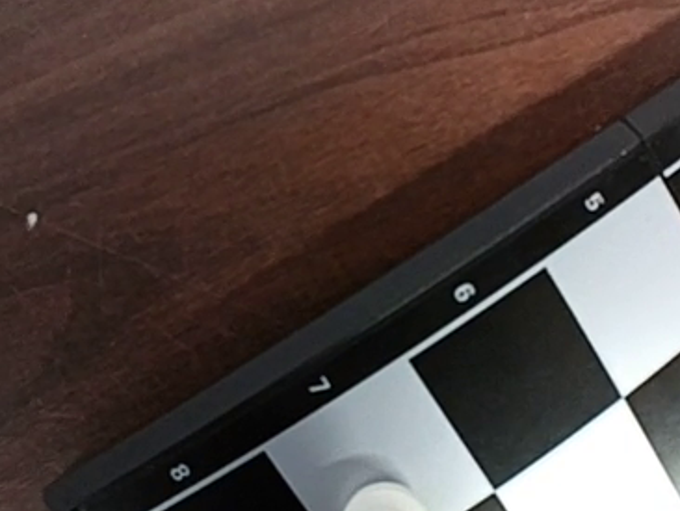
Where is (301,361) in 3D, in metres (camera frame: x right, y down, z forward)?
(-0.007, 0.019, 0.113)

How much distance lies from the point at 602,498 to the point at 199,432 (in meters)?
0.08

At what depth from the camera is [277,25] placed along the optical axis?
0.13 meters

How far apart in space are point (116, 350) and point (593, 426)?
10.0cm

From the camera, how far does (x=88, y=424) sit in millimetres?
128

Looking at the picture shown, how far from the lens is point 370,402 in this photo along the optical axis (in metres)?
0.11

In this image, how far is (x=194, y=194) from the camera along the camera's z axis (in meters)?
0.13

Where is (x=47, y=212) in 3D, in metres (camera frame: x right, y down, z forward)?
(-0.065, -0.009, 0.129)

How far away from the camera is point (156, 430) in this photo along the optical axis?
0.11 meters

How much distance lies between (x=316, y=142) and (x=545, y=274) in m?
0.05

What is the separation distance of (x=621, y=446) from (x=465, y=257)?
0.05 metres

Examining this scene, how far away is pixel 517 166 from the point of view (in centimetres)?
13.1

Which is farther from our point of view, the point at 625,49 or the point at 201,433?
the point at 625,49

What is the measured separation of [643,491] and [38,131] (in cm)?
15.3

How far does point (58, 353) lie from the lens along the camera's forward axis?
12.8 cm

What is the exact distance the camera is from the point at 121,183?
0.424ft

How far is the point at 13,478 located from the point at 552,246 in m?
0.13

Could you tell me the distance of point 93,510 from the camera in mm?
111

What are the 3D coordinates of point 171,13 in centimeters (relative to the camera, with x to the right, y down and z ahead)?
(-3.9, -5.4, 13.1)
